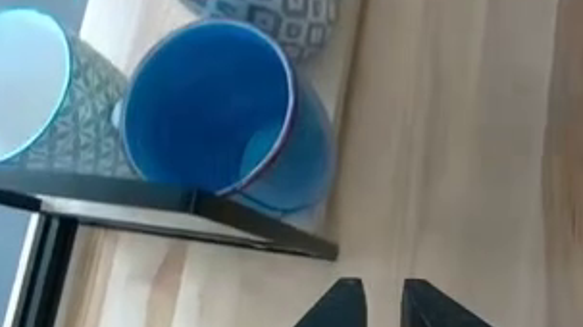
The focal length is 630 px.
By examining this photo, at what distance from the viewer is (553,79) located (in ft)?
1.22

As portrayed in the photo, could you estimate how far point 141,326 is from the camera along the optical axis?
426mm

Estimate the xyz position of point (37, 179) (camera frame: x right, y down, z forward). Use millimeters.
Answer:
(-102, 7, 259)

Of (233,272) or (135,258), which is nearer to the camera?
(233,272)

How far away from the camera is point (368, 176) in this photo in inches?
15.64

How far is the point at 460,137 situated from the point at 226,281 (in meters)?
0.18

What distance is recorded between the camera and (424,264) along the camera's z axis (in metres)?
0.37

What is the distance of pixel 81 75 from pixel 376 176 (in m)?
0.19

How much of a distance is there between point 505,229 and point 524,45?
0.12 m

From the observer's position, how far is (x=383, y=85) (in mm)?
411

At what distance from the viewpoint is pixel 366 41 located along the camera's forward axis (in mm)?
425

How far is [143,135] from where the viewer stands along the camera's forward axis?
0.29 m

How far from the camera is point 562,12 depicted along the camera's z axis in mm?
382

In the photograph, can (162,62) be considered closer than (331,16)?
Yes

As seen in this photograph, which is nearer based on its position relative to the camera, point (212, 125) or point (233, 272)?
point (212, 125)

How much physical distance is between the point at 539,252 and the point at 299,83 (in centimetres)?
18.1

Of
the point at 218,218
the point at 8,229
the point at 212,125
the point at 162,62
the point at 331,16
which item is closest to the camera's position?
the point at 218,218

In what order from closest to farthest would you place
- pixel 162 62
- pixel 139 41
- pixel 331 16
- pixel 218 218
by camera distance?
pixel 218 218
pixel 162 62
pixel 331 16
pixel 139 41

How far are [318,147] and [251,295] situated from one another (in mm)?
141

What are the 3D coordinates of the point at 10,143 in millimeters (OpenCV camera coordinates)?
(-134, -9, 308)

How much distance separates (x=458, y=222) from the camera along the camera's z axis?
368 mm

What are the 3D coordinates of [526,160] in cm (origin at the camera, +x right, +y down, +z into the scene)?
(14.0, -0.2, 36.4)

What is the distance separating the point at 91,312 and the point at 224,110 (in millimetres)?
196
